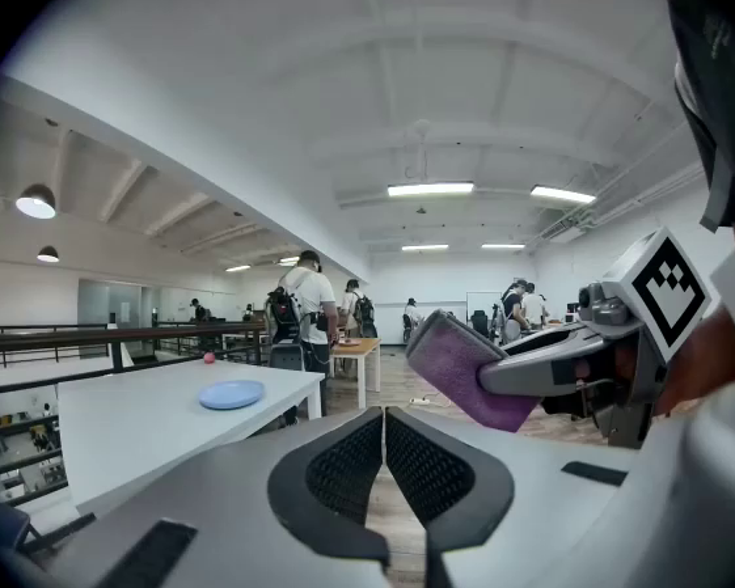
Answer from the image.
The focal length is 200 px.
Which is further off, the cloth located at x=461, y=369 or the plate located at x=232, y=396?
the plate

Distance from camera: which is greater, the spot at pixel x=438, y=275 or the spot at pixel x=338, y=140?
the spot at pixel x=438, y=275

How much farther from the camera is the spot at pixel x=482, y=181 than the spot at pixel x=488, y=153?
around 0.66 m

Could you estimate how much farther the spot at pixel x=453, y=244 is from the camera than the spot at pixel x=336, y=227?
around 1.58 m

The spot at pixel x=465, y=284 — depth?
around 5.53 m

